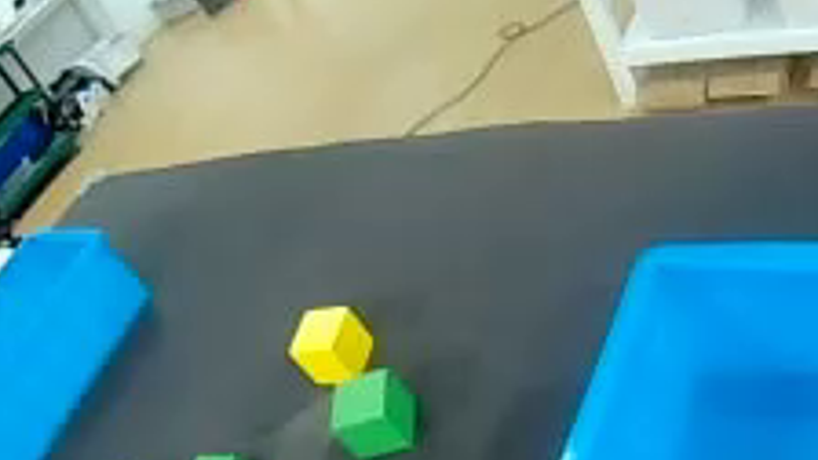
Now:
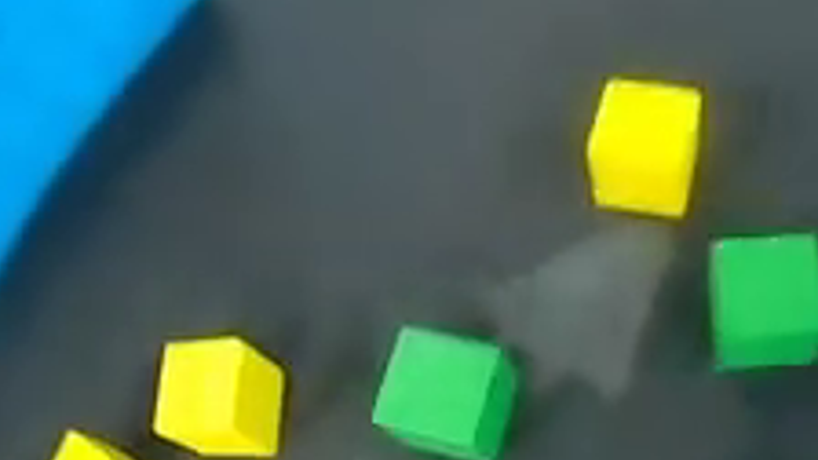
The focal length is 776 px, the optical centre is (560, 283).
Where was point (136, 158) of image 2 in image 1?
[115, 407]
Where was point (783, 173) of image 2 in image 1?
[421, 348]
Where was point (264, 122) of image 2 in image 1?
[178, 377]
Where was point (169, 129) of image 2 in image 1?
[133, 389]
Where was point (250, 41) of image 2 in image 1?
[182, 332]
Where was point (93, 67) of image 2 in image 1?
[88, 355]
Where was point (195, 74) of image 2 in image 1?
[147, 355]
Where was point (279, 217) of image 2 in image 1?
[180, 427]
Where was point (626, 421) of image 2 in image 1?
out of view
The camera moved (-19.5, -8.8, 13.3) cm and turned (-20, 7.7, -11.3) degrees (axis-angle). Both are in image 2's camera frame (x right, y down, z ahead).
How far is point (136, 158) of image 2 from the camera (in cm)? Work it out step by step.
Same point in image 1: (115, 407)
Lens distortion: too large to triangulate
Depth ≈ 30.0 cm
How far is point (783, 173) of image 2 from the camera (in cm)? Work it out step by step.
Same point in image 1: (421, 348)
Lens distortion: small
With the camera's turn undone = (421, 348) rotated by (20, -7.7, 11.3) degrees = (319, 28)
Disparity in x = 319 - 783 = -464 px
Pixels from centre = 319 - 560 = -241 px
Depth = (focal length * move right - pixels from centre * move ahead) / disparity = (776 * (-19.5) - (-241) * 13.3) / (-464) = (-15132 - (-3205.3)) / (-464) = -11926.7 / (-464) = 25.7 cm
